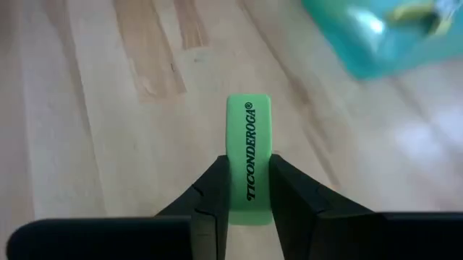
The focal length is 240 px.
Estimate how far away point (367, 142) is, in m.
0.217
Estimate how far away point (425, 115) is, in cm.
23.6
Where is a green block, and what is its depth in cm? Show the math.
Location: (249, 147)
Endpoints: (248, 94), (250, 224)
Size in pixels = √((250 - 248)² + (224 - 94)²) = 130 px
Physical size ≈ 5.9 cm
Distance = focal length × physical size / size in pixels = 240 × 5.9 / 130 = 10.9 cm
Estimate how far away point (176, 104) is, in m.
0.214
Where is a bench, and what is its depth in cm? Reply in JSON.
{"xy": [87, 108], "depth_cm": 20.4}
